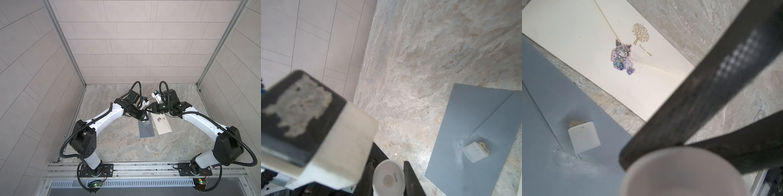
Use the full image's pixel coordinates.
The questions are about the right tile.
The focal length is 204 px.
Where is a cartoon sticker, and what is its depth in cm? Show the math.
Location: (622, 56)
Endpoints: (619, 70), (629, 44)
Size in the image = sqrt((629 - 619)^2 + (70 - 44)^2) = 28 px
Actual size: about 3.4 cm
Depth = focal length * actual size / size in the image = 204 * 3.4 / 28 = 24.8 cm
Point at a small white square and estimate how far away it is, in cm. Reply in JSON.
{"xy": [584, 139], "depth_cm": 22.2}
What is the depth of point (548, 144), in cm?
20.8
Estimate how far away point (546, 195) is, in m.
0.20
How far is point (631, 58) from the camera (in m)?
0.26
